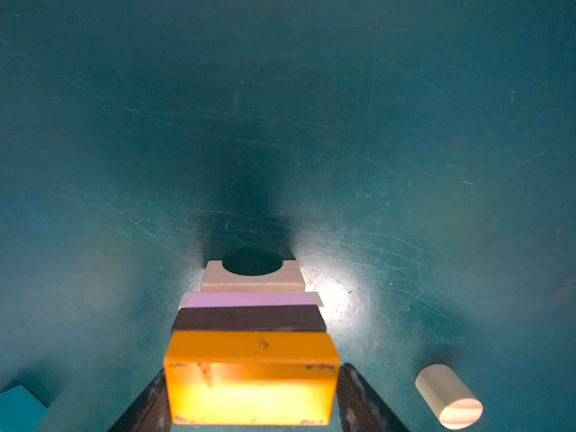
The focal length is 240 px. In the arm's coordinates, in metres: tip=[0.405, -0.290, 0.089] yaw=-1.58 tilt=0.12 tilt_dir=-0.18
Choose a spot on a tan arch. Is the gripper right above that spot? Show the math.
Tan arch: at (252, 281)
Spot straight below the gripper: (253, 377)
Gap right in the picture ≈ 0.001 m
Gap up in the picture ≈ 0.011 m
Picture right, in the arm's axes = (cos(yaw), sin(yaw)) = (cos(-1.58), sin(-1.58)) = (-0.009, -1.000)
Picture up, in the arm's axes = (-sin(yaw), cos(yaw)) = (1.000, -0.009)
Move = gap right × picture right + gap up × picture up = 0.001 × (-0.009, -1.000) + 0.011 × (1.000, -0.009) = (0.011, -0.001) m
New position = tip + move = (0.405, -0.290) + (0.011, -0.001) = (0.416, -0.291) m
Distance to move = √(0.011² + (-0.001)²) = 0.011 m
Lined up (within 0.02 m)? 0.011 < 0.02, so yes
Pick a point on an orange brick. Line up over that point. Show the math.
Orange brick: at (251, 374)
Spot straight below the gripper: (253, 377)
Gap right in the picture ≈ -0.001 m
Gap up in the picture ≈ 0.011 m
Picture right, in the arm's axes = (cos(yaw), sin(yaw)) = (cos(-1.58), sin(-1.58)) = (-0.009, -1.000)
Picture up, in the arm's axes = (-sin(yaw), cos(yaw)) = (1.000, -0.009)
Move = gap right × picture right + gap up × picture up = -0.001 × (-0.009, -1.000) + 0.011 × (1.000, -0.009) = (0.011, 0.001) m
New position = tip + move = (0.405, -0.290) + (0.011, 0.001) = (0.416, -0.289) m
Distance to move = √(0.011² + 0.001²) = 0.011 m
Lined up to begin with (within 0.02 m)? 0.011 < 0.02, so yes
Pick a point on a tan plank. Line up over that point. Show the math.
Tan plank: at (318, 299)
Spot straight below the gripper: (253, 377)
Gap right in the picture ≈ 0.031 m
Gap up in the picture ≈ 0.015 m
Picture right, in the arm's axes = (cos(yaw), sin(yaw)) = (cos(-1.58), sin(-1.58)) = (-0.009, -1.000)
Picture up, in the arm's axes = (-sin(yaw), cos(yaw)) = (1.000, -0.009)
Move = gap right × picture right + gap up × picture up = 0.031 × (-0.009, -1.000) + 0.015 × (1.000, -0.009) = (0.015, -0.031) m
New position = tip + move = (0.405, -0.290) + (0.015, -0.031) = (0.420, -0.321) m
Distance to move = √(0.015² + (-0.031)²) = 0.034 m
Lined up to begin with (within 0.02 m)? 0.034 ≥ 0.02, so no
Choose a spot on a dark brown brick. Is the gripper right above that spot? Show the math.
Dark brown brick: at (247, 318)
Spot straight below the gripper: (253, 377)
Gap right in the picture ≈ -0.002 m
Gap up in the picture ≈ 0.017 m
Picture right, in the arm's axes = (cos(yaw), sin(yaw)) = (cos(-1.58), sin(-1.58)) = (-0.009, -1.000)
Picture up, in the arm's axes = (-sin(yaw), cos(yaw)) = (1.000, -0.009)
Move = gap right × picture right + gap up × picture up = -0.002 × (-0.009, -1.000) + 0.017 × (1.000, -0.009) = (0.017, 0.002) m
New position = tip + move = (0.405, -0.290) + (0.017, 0.002) = (0.422, -0.288) m
Distance to move = √(0.017² + 0.002²) = 0.017 m
Lined up (within 0.02 m)? 0.017 < 0.02, so yes
